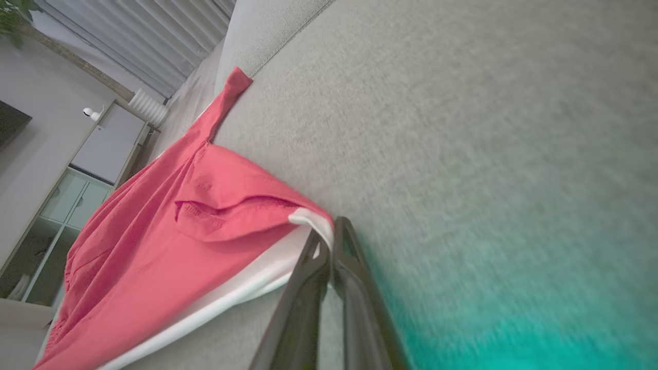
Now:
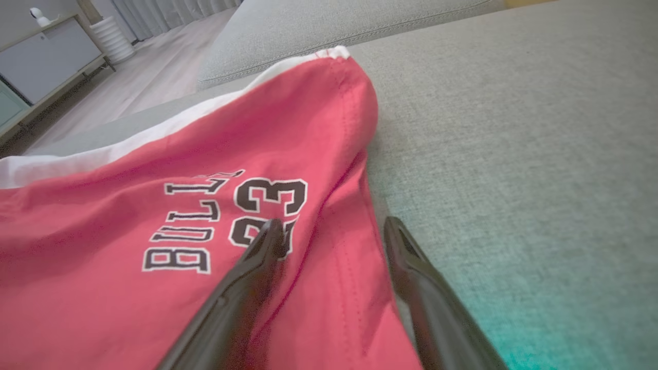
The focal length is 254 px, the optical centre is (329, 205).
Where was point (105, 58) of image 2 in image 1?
[149, 125]
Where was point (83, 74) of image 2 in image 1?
[139, 145]
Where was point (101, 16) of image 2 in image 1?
[132, 92]
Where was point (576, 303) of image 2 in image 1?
[448, 131]
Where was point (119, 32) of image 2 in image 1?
[150, 98]
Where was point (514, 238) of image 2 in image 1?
[409, 109]
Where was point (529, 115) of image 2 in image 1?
[427, 11]
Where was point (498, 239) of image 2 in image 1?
[398, 115]
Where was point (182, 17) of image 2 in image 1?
[192, 62]
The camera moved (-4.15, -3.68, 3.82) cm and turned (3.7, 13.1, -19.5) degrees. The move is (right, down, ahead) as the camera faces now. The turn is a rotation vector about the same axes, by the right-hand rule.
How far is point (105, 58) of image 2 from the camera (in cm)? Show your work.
In image 1: (149, 125)
Lens distortion: too large to triangulate
Depth ≈ 220.7 cm
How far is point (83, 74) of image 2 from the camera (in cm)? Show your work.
In image 1: (139, 145)
Lens distortion: too large to triangulate
Depth ≈ 200.0 cm
